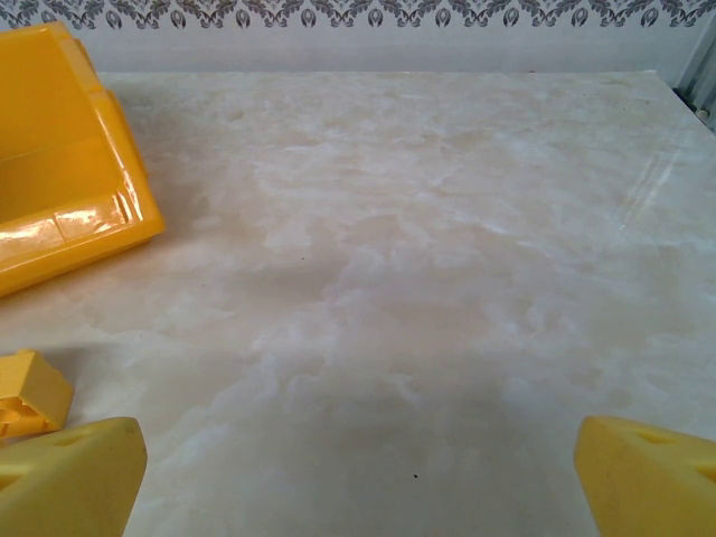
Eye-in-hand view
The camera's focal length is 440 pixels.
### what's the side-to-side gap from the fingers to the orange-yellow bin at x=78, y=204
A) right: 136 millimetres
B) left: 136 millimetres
B) left: 136 millimetres

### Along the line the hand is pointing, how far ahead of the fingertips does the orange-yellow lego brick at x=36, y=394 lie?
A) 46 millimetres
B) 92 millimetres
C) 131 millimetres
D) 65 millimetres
D) 65 millimetres

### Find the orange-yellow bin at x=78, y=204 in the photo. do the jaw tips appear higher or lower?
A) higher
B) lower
B) lower

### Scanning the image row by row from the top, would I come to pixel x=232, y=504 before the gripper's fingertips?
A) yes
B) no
B) no

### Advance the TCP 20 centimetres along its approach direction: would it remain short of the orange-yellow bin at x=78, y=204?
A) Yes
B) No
B) No

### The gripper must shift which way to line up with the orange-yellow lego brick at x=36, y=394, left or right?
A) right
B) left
B) left

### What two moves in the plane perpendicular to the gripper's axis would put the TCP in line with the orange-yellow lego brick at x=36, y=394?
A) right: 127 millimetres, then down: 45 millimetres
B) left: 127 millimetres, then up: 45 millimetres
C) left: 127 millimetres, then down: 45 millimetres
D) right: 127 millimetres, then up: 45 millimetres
C) left: 127 millimetres, then down: 45 millimetres

